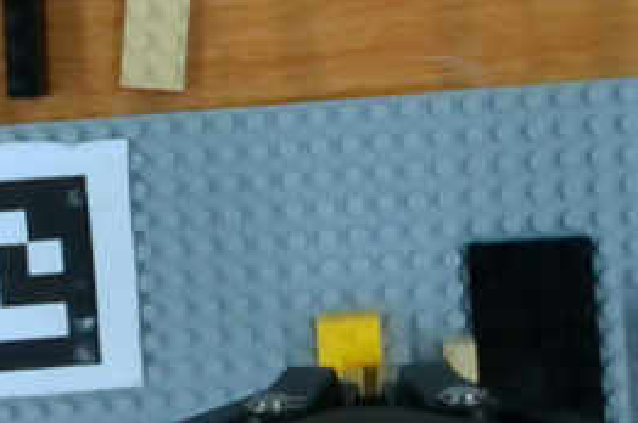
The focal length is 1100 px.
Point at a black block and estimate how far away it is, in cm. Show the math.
Position in the image: (529, 275)
Endpoints: (476, 336), (598, 327)
Size in pixels = √((598 - 476)² + (336 - 327)²) = 122 px
Real size ≈ 3.1 cm
Distance from the camera = focal length × real size / size in pixels = 1100 × 3.1 / 122 = 28.0 cm
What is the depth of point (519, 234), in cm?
28.8
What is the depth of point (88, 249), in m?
0.289
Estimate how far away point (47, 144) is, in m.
0.286
